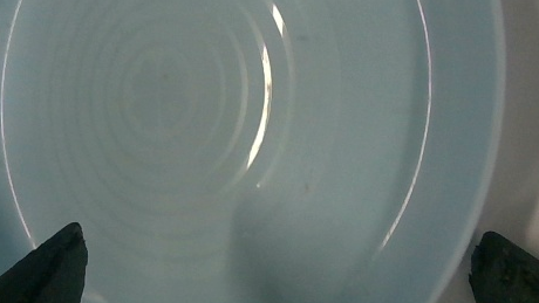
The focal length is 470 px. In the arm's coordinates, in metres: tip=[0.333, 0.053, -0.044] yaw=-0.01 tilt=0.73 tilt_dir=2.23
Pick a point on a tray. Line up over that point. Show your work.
Tray: pixel (207, 80)
Where the gripper would land: (305, 231)
Offset right in the picture ≈ -0.030 m
Offset up in the picture ≈ 0.039 m
Picture right, in the arm's axes = (cos(yaw), sin(yaw)) = (cos(-0.01), sin(-0.01)) = (1.000, -0.010)
Picture up, in the arm's axes = (-sin(yaw), cos(yaw)) = (0.010, 1.000)
Move = offset right * picture right + offset up * picture up = -0.030 * (1.000, -0.010) + 0.039 * (0.010, 1.000) = (-0.030, 0.039) m
Target = tip + move = (0.333, 0.053) + (-0.030, 0.039) = (0.303, 0.092) m
Length of the move = sqrt((-0.030)^2 + 0.039^2) = 0.049 m
Lined up to begin with (within 0.02 m)? 0.049 >= 0.02, so no
